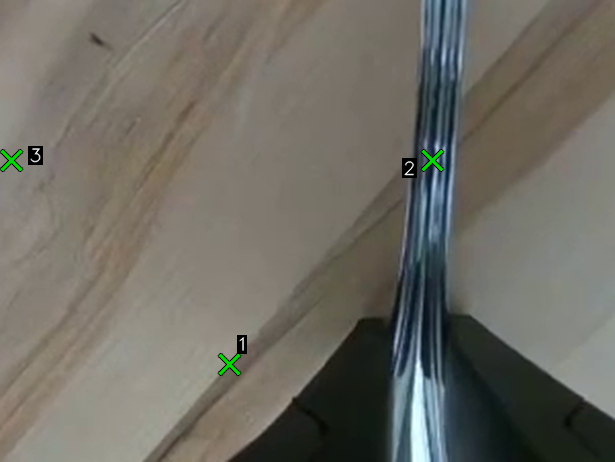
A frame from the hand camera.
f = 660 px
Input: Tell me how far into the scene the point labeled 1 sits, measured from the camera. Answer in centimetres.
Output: 11.9cm, roughly.
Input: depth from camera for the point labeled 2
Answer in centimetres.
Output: Estimated at 9.9cm.
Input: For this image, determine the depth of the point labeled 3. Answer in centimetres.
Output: 10.6cm.
